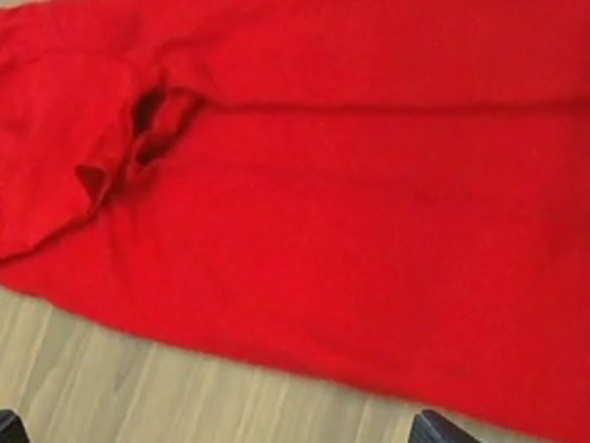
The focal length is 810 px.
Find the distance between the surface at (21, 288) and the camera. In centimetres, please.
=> The depth is 53.5 centimetres.
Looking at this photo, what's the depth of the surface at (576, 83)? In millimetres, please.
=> 384 millimetres, roughly.
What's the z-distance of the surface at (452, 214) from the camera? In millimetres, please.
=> Estimated at 389 millimetres.
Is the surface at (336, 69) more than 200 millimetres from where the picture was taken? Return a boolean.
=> True
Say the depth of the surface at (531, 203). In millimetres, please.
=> Maybe 373 millimetres.
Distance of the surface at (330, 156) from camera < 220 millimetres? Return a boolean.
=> False
